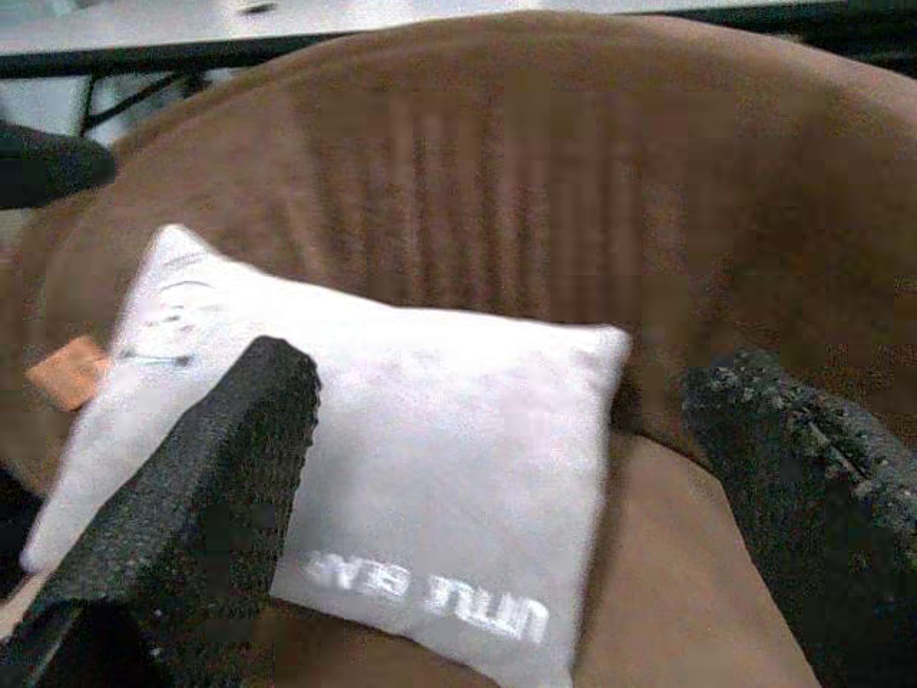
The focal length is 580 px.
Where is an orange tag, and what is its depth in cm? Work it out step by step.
Location: (66, 373)
Edges: (47, 396), (98, 346)
Apparent size = √((98 - 47)² + (396 - 346)²) = 71 px
Physical size ≈ 5.8 cm
Depth = focal length × physical size / apparent size = 580 × 5.8 / 71 = 47.4 cm
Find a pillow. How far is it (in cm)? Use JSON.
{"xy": [403, 472], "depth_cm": 37.8}
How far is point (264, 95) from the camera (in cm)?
55.8
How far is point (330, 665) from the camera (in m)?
0.41
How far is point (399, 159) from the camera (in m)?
0.56
